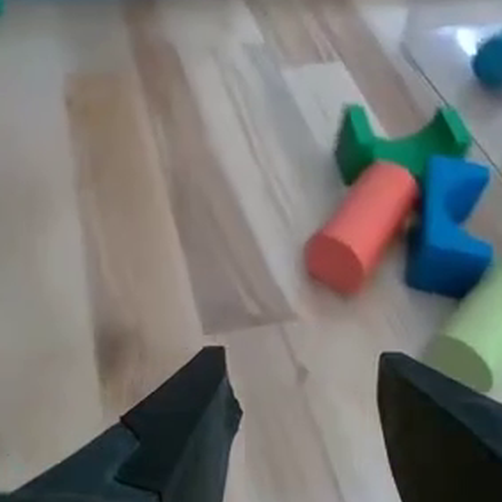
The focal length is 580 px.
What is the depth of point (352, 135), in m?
0.289
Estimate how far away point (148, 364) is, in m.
0.228
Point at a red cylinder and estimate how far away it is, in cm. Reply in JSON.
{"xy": [362, 226], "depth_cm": 24.6}
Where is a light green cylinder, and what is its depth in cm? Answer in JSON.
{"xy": [495, 316], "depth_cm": 22.4}
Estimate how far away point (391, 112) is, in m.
0.346
